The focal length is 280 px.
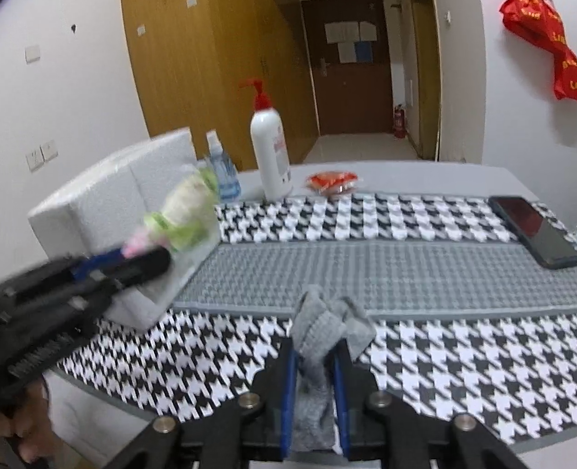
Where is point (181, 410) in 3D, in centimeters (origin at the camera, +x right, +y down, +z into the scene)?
(-9.1, 13.8, 18.4)

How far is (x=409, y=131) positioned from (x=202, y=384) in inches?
141.78

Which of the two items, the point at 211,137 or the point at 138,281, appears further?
the point at 211,137

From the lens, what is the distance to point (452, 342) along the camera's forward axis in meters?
0.189

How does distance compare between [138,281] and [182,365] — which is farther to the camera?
[182,365]

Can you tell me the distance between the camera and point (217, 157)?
47.6 cm

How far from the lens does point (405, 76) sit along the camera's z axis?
289.2cm

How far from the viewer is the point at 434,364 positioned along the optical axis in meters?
0.177

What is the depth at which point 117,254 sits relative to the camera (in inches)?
6.26

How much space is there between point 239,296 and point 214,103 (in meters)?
1.415

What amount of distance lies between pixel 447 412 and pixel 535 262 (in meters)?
0.228

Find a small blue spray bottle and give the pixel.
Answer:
(221, 173)

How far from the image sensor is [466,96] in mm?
1166

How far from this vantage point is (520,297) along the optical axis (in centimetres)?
20.3

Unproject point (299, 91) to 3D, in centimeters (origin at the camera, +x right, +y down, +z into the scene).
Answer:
(9.5, -161.7, 286.0)

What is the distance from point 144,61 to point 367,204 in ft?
5.510

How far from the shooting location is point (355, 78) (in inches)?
129.52

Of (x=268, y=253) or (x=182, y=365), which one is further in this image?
(x=268, y=253)
